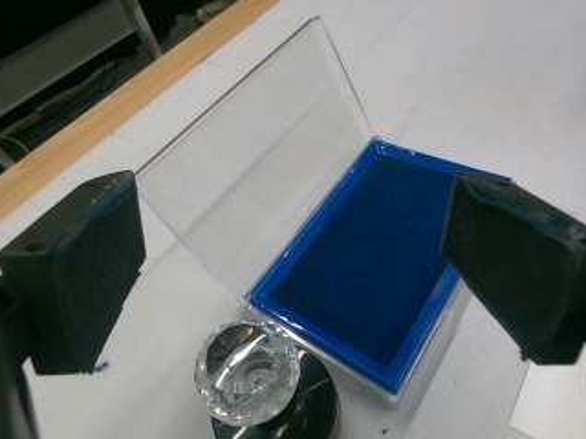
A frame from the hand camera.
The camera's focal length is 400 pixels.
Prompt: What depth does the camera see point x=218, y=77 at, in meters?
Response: 0.371

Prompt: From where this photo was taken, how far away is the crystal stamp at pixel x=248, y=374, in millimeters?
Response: 124

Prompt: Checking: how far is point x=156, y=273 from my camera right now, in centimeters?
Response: 24.2

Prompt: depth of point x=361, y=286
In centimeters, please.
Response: 19.7

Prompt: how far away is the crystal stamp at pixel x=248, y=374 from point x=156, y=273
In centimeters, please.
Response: 13.8

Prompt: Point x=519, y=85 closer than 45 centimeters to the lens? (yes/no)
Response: Yes

